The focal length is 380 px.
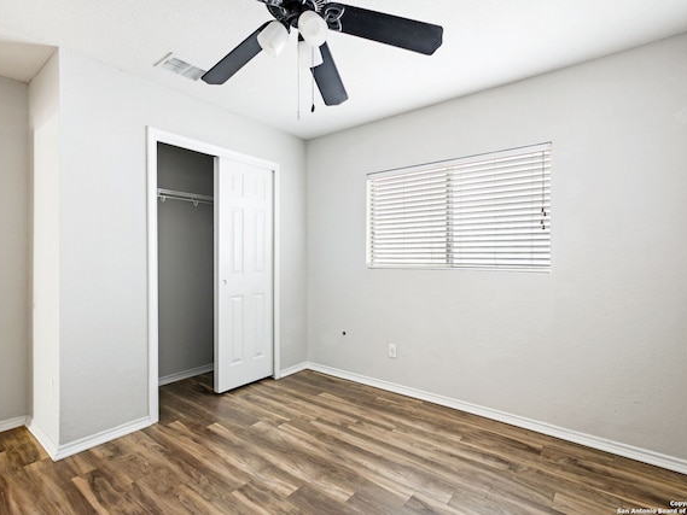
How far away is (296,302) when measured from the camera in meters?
4.09

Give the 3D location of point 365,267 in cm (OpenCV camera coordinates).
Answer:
(21, 9, 372)

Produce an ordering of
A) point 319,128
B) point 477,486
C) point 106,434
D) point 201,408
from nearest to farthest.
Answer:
point 477,486, point 106,434, point 201,408, point 319,128

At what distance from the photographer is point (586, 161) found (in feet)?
8.39

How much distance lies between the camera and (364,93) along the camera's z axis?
301cm

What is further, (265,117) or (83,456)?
(265,117)

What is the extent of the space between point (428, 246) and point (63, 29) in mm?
2888

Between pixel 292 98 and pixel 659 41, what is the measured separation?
2.40 m

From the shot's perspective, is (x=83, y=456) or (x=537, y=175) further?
(x=537, y=175)

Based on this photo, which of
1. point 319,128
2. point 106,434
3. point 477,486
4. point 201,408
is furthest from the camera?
point 319,128

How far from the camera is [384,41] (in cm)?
159

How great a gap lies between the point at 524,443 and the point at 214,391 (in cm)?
253

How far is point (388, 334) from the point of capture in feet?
11.7

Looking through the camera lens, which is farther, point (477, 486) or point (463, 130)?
point (463, 130)

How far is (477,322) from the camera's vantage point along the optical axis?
303 cm

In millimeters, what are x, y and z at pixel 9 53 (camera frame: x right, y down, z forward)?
(-2109, -1286, 2376)

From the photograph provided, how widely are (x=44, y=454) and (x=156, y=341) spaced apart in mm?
898

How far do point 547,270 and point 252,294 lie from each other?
249 centimetres

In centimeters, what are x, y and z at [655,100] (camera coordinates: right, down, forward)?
(185, -93, 234)

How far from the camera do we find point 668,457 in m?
2.29

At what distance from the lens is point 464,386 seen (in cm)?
310

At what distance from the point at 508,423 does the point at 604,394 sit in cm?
67

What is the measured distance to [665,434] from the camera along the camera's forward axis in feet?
7.55
